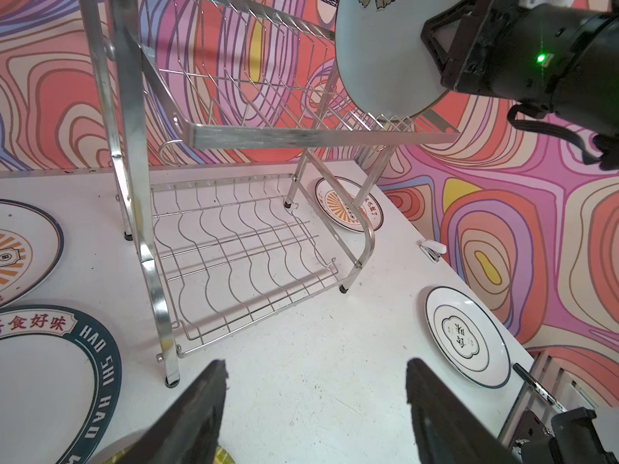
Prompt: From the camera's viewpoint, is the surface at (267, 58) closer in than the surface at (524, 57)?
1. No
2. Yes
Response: 1

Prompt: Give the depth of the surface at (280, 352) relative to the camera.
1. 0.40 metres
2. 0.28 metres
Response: 1

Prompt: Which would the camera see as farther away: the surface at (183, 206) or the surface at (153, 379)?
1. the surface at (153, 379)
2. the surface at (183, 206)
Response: 2

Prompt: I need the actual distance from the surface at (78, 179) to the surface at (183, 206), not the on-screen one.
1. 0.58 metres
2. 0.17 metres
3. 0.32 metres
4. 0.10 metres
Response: 2

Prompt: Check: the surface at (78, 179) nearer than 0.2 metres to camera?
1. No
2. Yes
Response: 1

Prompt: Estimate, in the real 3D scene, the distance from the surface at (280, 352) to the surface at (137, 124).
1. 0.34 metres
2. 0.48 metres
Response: 1

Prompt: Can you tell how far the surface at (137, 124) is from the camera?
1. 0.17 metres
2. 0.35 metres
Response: 1

